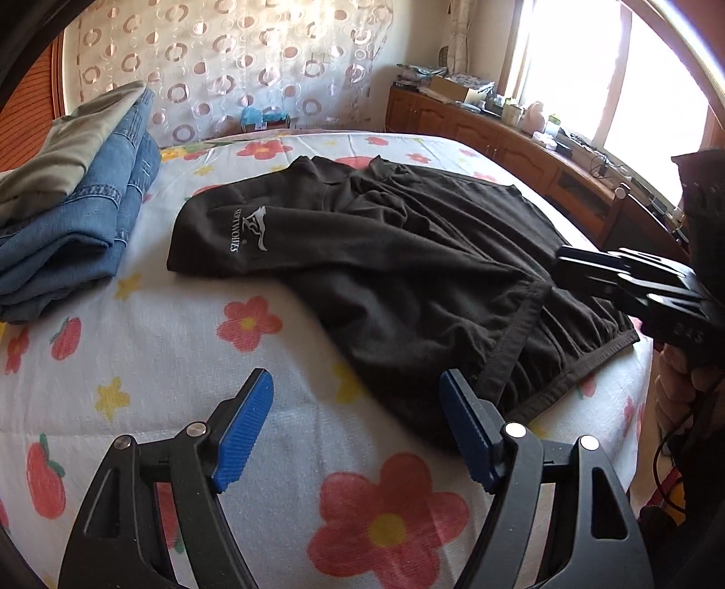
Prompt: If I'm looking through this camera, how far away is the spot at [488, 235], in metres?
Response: 0.212 metres.

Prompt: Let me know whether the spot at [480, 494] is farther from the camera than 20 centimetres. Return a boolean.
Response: False

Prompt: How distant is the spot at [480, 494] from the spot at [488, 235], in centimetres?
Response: 19.3 centimetres.

